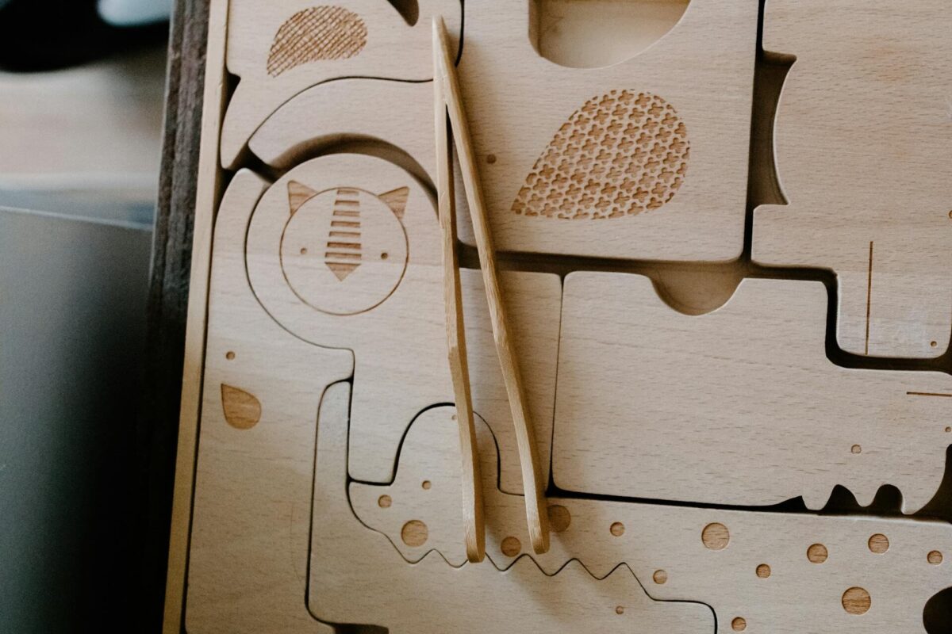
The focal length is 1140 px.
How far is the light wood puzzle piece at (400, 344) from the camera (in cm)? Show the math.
Edge pixels: (334, 153), (515, 493)
Actual size ≈ 11.0 cm
Size in the image = √((515 − 334)² + (493 − 153)²) = 385 px
Depth = focal length × actual size / size in the image = 1140 × 11.0 / 385 = 32.6 cm
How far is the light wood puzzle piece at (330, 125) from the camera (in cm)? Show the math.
Edge pixels: (249, 140), (434, 159)
Actual size ≈ 5.3 cm
Size in the image = √((434 − 249)² + (159 − 140)²) = 186 px
Depth = focal length × actual size / size in the image = 1140 × 5.3 / 186 = 32.5 cm
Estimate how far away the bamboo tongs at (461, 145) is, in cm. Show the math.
Edge pixels: (437, 17), (485, 546)
Actual size ≈ 14.6 cm
Size in the image = √((485 − 437)² + (546 − 17)²) = 531 px
Depth = focal length × actual size / size in the image = 1140 × 14.6 / 531 = 31.3 cm
